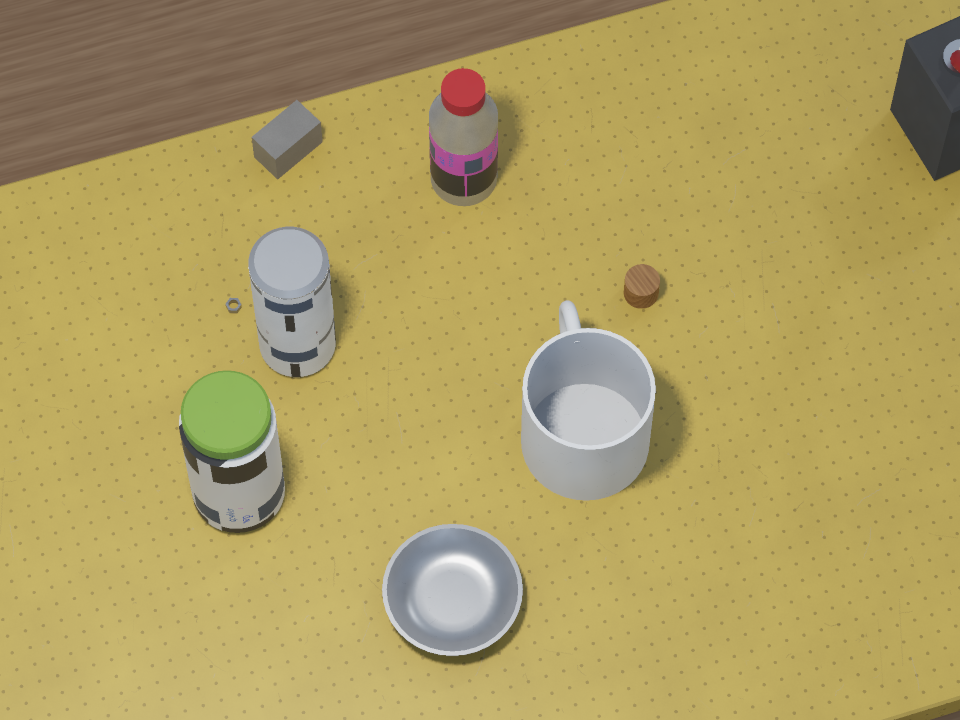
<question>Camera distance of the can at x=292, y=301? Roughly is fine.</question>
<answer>roughly 7 feet</answer>
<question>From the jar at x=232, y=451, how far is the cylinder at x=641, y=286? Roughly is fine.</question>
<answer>roughly 1 foot</answer>
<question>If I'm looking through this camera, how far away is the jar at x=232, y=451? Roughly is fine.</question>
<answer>roughly 7 feet</answer>
